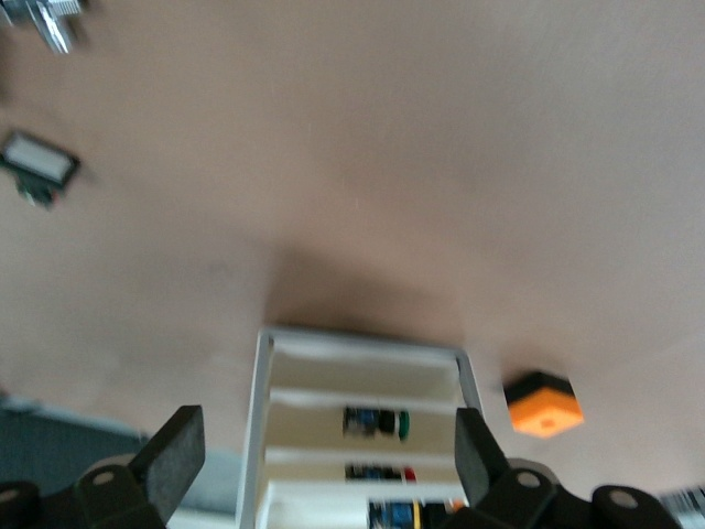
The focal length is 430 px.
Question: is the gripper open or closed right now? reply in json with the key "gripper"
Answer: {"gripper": "open"}

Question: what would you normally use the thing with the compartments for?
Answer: it's normally used for storing small items and keeping them sorted.

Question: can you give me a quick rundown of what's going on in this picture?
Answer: two black gripper fingers reach in from the bottom edge, over a plain beige surface. between them is a pale unit with compartments holding some small dark items with coloured ends. an orange and black block sits off to the right, and a small dark item with a pale face and a shiny metallic object are over on the left.

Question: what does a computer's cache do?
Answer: it keeps recently or often used data close at hand so the computer can get to it faster.

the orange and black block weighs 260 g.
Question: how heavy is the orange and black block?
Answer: it weighs 260 g.

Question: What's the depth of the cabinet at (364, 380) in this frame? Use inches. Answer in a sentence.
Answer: The estimated depth of the cabinet at (364, 380) from the camera is 22.1 inches.

